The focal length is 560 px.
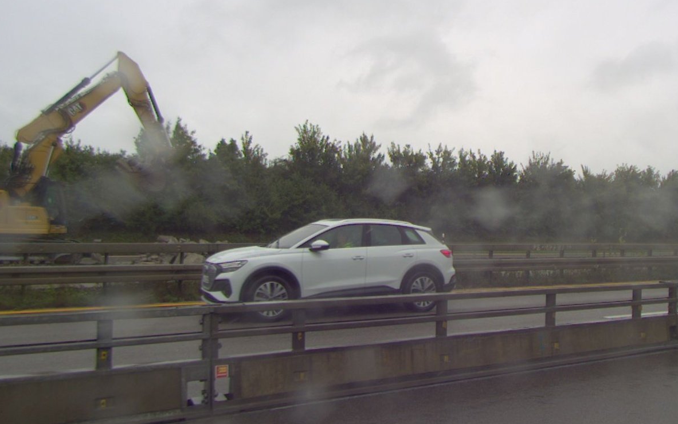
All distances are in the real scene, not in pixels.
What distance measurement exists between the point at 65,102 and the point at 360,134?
23215 millimetres

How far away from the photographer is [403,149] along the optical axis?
4277cm

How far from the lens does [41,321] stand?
882cm

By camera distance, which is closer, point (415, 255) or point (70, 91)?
point (415, 255)

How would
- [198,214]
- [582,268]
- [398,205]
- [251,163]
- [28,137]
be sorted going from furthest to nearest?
[398,205] → [251,163] → [198,214] → [28,137] → [582,268]

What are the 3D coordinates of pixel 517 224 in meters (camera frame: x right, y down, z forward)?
(15.18, 0.99, 46.54)

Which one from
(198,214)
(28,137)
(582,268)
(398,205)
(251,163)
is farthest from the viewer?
(398,205)

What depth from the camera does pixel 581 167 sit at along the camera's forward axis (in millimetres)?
51854

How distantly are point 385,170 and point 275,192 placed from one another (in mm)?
9170

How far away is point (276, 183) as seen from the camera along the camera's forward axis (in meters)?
39.4

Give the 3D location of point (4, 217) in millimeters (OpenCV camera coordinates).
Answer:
(-11628, 198, 21809)

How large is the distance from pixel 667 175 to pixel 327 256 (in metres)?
58.0

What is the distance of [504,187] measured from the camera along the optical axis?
4766 cm

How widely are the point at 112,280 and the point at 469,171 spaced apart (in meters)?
37.0

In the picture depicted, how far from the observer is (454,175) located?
46212mm

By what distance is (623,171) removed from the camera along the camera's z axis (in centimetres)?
5301

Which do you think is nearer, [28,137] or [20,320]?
[20,320]

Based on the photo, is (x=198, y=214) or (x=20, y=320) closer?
(x=20, y=320)

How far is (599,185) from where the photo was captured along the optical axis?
50.7m

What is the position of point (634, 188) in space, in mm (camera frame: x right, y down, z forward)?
(29462, -2324, 52955)

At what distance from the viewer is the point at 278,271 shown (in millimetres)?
9634

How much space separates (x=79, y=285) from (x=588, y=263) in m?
13.2

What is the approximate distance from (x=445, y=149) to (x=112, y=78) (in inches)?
1074
